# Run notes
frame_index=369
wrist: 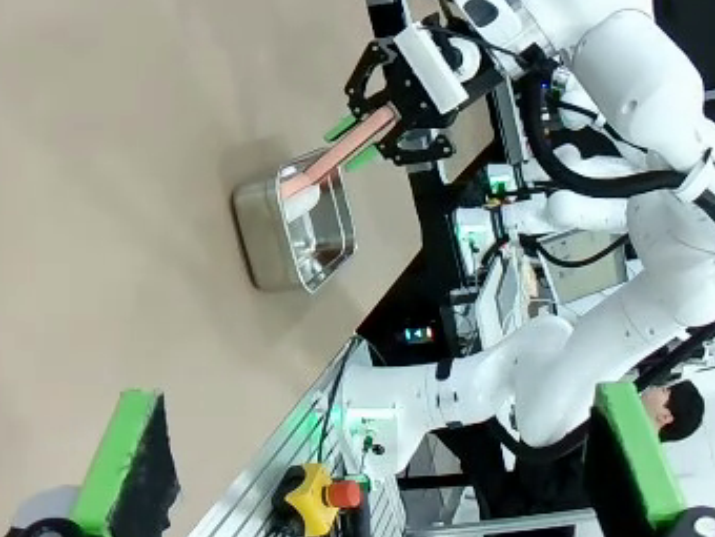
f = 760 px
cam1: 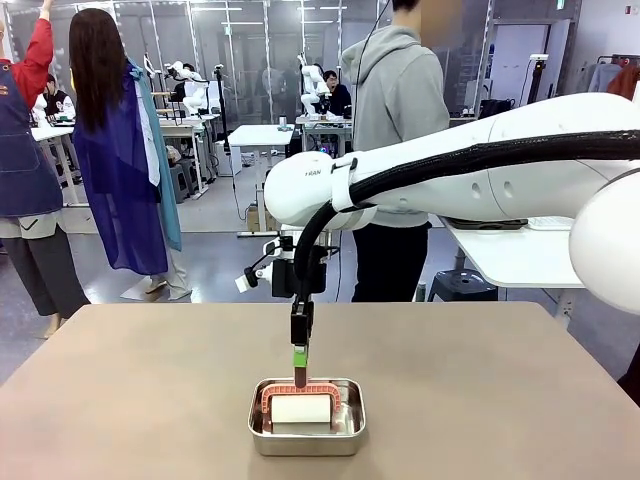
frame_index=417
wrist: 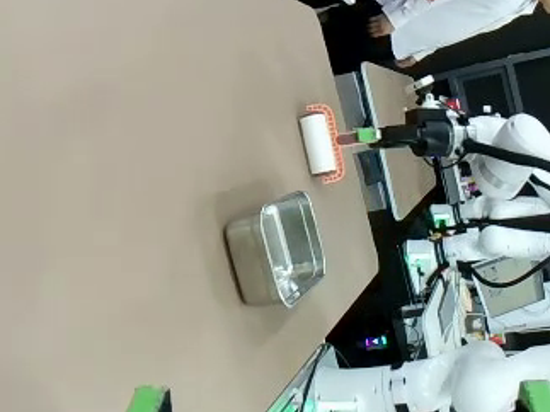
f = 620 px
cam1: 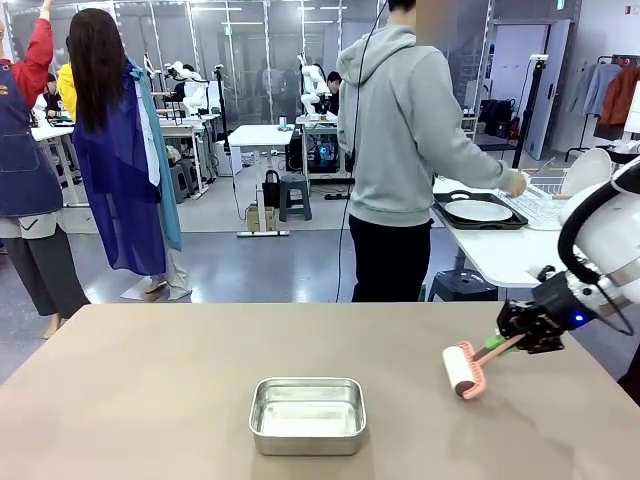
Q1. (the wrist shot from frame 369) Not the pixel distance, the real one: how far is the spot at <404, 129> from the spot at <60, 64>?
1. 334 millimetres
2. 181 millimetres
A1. 1.

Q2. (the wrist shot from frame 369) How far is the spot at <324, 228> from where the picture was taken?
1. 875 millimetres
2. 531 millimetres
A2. 1.

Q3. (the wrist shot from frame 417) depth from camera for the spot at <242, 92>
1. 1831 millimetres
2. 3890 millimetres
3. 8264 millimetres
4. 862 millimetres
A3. 4.

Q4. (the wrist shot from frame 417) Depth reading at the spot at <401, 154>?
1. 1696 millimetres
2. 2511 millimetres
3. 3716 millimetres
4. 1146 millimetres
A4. 2.

